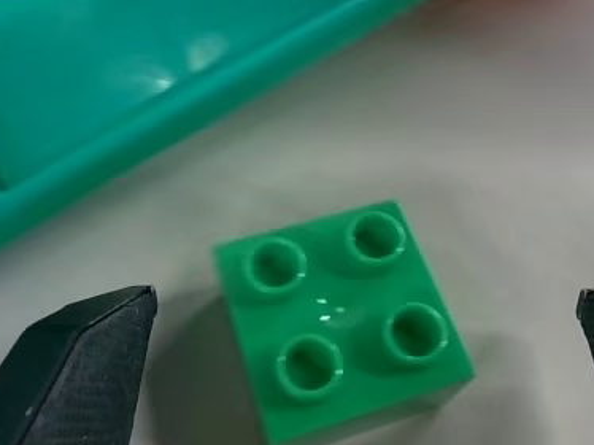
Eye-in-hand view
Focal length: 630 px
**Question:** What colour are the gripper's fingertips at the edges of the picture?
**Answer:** The gripper's fingertips are black.

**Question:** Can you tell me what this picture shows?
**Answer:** A green studded toy block sits on a pale surface between dark gripper fingers, with part of a shiny teal-green object in the upper left.

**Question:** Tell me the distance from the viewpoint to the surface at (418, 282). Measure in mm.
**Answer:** 102

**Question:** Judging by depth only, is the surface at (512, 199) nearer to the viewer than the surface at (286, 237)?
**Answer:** No.

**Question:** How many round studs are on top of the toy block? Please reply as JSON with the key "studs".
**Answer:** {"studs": 4}

